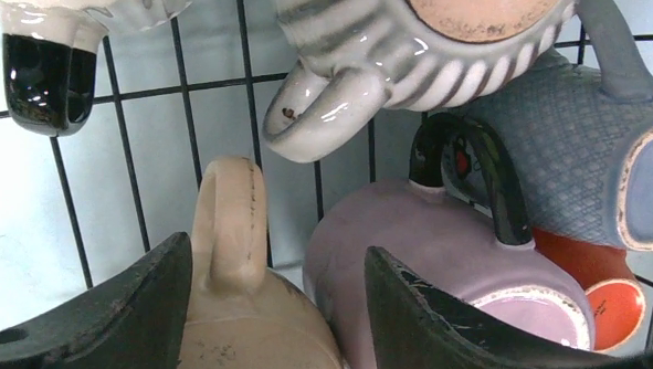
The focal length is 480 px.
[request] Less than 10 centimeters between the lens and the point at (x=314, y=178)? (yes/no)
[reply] No
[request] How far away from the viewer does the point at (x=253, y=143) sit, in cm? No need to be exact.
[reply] Around 22 centimeters
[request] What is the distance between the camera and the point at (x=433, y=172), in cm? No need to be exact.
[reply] Around 20 centimeters
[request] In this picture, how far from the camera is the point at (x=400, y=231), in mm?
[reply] Around 179 millimeters
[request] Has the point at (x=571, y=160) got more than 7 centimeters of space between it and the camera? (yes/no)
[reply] Yes
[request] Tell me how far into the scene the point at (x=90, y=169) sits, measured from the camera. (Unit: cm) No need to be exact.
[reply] Around 20 centimeters
